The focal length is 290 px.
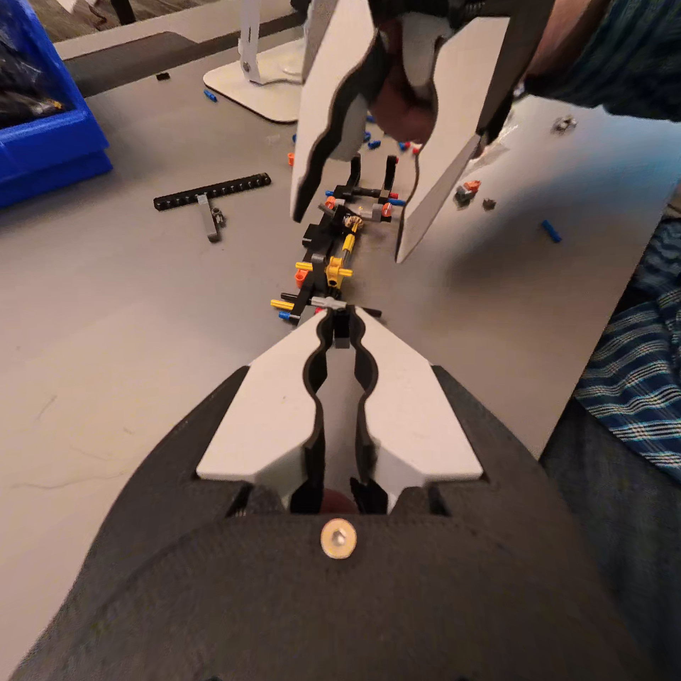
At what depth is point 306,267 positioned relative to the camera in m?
0.194

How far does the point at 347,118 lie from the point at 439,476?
18.8 centimetres

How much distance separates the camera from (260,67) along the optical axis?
37.8 cm

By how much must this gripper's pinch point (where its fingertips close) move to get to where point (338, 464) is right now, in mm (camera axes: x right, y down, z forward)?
(-1, 83, 5)

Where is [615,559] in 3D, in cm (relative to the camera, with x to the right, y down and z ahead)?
(14.9, 11.9, 15.5)

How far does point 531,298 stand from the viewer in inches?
8.43

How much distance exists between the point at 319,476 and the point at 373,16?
230 mm

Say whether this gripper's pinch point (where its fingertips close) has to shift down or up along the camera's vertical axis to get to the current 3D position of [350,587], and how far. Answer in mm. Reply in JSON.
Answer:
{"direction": "down", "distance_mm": 53}

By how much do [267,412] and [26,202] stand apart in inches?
13.31

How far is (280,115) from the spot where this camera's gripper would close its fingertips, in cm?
30.3

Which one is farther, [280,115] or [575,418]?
[280,115]

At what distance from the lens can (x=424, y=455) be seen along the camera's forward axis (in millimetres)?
67

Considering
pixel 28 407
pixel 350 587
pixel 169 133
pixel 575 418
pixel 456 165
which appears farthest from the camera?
pixel 169 133

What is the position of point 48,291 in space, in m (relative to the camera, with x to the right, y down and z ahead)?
(-0.211, -0.036, 0.206)

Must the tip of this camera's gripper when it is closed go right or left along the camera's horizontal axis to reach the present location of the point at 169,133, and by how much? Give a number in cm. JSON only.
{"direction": "left", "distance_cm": 18.5}

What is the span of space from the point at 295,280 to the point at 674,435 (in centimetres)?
25.3

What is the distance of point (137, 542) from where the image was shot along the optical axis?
5.2 cm

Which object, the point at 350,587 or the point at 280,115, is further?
the point at 280,115

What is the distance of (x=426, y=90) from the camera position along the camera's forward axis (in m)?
0.163

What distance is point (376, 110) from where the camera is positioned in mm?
182

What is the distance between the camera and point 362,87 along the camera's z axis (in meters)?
0.150

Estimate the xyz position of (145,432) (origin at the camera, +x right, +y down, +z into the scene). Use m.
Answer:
(-0.111, 0.053, 0.163)

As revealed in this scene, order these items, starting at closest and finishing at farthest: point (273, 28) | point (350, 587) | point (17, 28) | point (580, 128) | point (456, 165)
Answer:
1. point (350, 587)
2. point (456, 165)
3. point (17, 28)
4. point (580, 128)
5. point (273, 28)

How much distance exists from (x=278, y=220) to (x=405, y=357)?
202mm

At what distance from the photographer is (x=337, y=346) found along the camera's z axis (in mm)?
152

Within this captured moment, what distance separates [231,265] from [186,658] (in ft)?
0.723

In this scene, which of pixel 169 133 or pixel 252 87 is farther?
pixel 252 87
